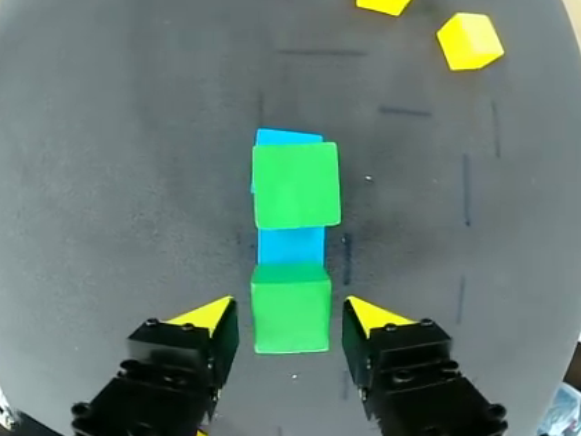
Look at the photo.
Question: Would a ruler show the green cube @ (296, 174) as wider than 6 cm?
A) No B) Yes
Answer: A

Question: Looking at this photo, what's the depth of the green cube @ (296, 174)?
A) 10.0 cm B) 5.9 cm C) 16.8 cm
Answer: A

